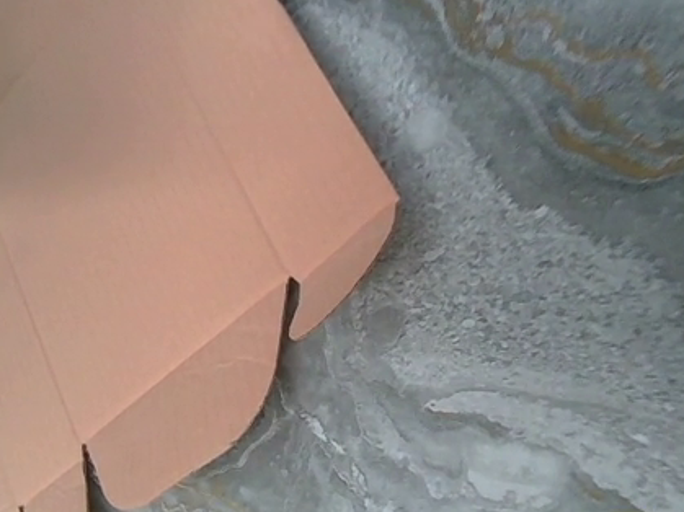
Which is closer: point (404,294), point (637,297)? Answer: That's point (637,297).
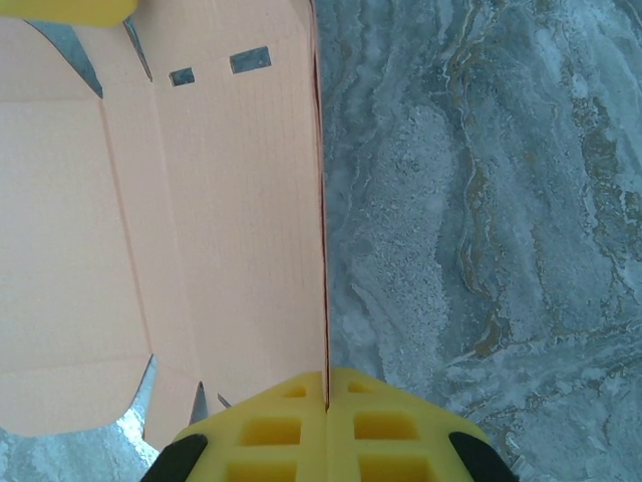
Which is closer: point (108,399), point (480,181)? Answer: That's point (108,399).
